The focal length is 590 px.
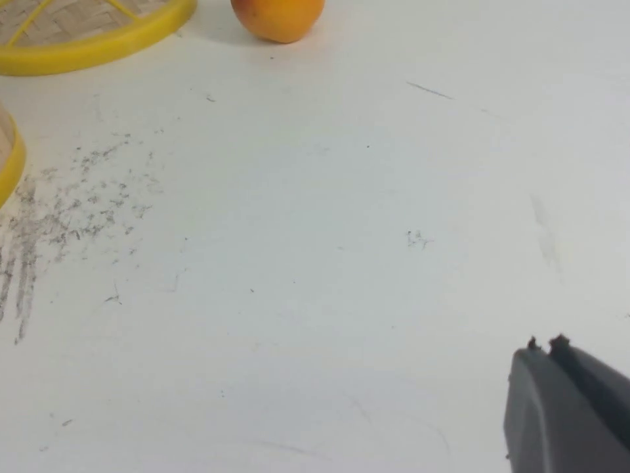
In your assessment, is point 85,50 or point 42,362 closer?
point 42,362

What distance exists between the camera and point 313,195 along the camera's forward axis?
362 millimetres

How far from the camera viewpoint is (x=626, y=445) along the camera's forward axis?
9.1 cm

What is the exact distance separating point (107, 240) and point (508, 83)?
293mm

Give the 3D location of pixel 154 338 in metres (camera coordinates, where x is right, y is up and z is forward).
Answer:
(-0.079, -0.050, 0.292)

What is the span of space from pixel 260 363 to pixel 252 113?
22.3 cm

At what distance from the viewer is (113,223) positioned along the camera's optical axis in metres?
0.361

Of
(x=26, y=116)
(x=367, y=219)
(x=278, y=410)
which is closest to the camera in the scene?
(x=278, y=410)

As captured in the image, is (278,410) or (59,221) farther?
(59,221)

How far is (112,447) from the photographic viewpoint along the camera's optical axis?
25.1 centimetres

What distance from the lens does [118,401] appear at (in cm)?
26.7

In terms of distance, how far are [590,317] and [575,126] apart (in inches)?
6.13

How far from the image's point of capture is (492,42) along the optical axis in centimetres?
47.5

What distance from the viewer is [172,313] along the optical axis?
0.303m

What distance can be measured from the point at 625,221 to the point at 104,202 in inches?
11.93

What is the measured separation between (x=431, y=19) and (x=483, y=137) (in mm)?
180

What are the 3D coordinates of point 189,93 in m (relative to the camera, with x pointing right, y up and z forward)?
(-0.099, 0.113, 0.472)

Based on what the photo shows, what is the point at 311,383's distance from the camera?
264 mm

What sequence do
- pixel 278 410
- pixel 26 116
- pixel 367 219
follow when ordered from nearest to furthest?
pixel 278 410 → pixel 367 219 → pixel 26 116

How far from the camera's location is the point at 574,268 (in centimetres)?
29.6

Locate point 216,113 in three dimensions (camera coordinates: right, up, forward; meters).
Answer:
(-0.074, 0.091, 0.445)

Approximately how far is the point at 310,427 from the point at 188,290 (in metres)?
0.106

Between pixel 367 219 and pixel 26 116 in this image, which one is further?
pixel 26 116
